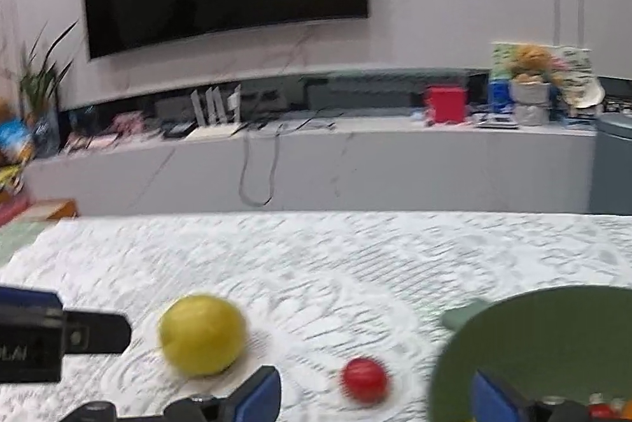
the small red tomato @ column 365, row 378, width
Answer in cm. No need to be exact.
3 centimeters, roughly.
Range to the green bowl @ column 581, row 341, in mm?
Close to 271 millimeters.
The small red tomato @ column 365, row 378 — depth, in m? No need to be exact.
0.30 meters or so.
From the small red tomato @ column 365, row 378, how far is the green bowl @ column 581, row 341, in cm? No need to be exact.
14 centimeters or so.
